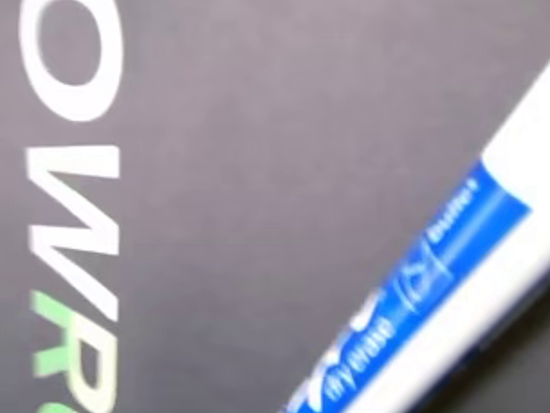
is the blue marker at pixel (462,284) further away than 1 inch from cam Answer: yes
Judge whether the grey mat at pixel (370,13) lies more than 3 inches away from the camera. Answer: yes
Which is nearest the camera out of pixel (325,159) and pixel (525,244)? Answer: pixel (525,244)
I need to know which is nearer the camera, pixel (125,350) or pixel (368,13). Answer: pixel (368,13)
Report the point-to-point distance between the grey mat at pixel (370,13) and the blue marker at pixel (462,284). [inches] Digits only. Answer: 1.8
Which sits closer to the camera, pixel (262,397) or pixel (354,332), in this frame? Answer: pixel (354,332)
